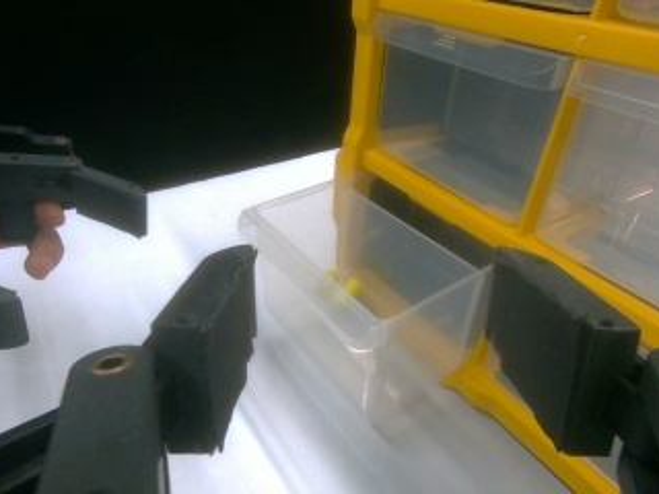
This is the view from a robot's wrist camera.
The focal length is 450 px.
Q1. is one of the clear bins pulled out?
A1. yes, one is pulled out

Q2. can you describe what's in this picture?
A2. a dark gripper is near a yellow cabinet with clear plastic drawers, one of them open with small yellow bits inside, and another gripper with someone's fingers shows at the left.

Q3. which is deeper the spot at <598, 422> or the drawer near <359, 283>
A3. drawer near <359, 283>

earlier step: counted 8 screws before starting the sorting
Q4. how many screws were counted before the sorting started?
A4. 8 screws

Q5. need distance the drawer near <359, 283> to the spot at <421, 219>
Use centimetres. Number only.
A5. 6.7

Q6. Range to the spot at <421, 219>, in centimetres? Number only.
A6. 27.6

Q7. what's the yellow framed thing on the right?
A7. a storage drawer cabinet

Q8. Let me know how far beyond the spot at <452, 198> the spot at <128, 101> sits along the viewing direction. Use centimetres. Number only.
A8. 18.6

